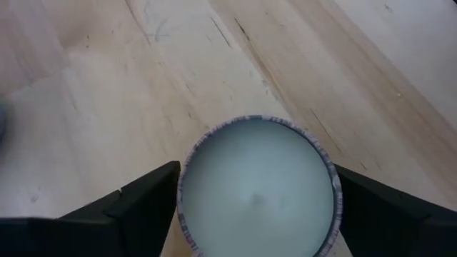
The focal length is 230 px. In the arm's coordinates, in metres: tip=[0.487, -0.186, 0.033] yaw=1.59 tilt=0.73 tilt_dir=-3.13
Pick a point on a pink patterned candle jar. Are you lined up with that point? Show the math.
Pink patterned candle jar: pixel (258, 196)
Going straight down, the gripper lands at: (251, 170)
Error right in the picture: about 0.001 m
Error up in the picture: about -0.014 m
Picture right, in the arm's axes = (cos(yaw), sin(yaw)) = (cos(1.59), sin(1.59)) = (-0.019, 1.000)
Picture up, in the arm's axes = (-sin(yaw), cos(yaw)) = (-1.000, -0.019)
Move = error right * picture right + error up * picture up = 0.001 * (-0.019, 1.000) + (-0.014) * (-1.000, -0.019) = (0.014, 0.001) m
Goal = tip + move = (0.487, -0.186) + (0.014, 0.001) = (0.501, -0.185) m
Length of the move = sqrt(0.014^2 + 0.001^2) = 0.014 m
Lined up (within 0.02 m)? 0.014 < 0.02, so yes
